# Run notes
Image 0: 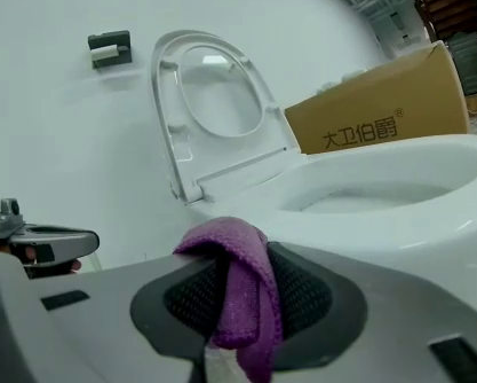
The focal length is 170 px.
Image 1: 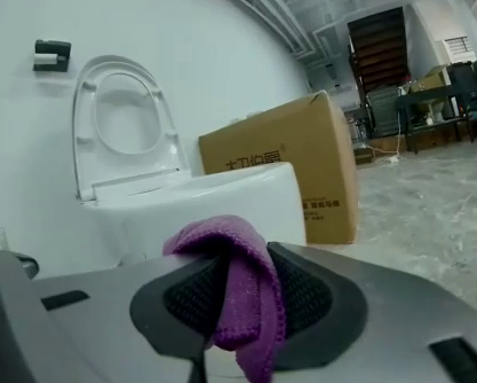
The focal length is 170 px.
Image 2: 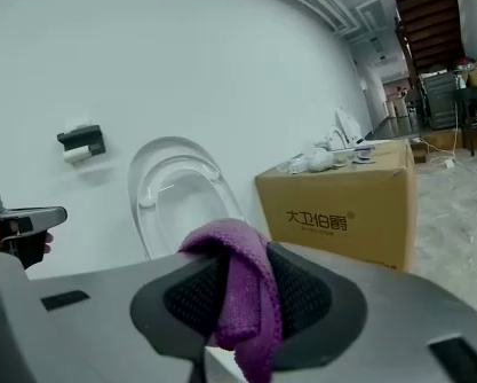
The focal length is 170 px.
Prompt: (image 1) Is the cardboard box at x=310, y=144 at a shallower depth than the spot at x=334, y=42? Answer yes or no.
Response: Yes

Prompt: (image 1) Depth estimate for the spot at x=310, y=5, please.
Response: 65.1 inches

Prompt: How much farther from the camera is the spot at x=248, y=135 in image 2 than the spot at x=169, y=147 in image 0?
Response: 26.9 inches

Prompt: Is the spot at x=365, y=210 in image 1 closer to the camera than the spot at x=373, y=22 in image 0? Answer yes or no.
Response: Yes

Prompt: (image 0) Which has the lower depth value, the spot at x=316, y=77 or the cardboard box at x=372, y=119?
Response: The cardboard box at x=372, y=119

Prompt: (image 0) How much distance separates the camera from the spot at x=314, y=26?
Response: 41.3 inches

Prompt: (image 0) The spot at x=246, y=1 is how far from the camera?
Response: 28.8 inches

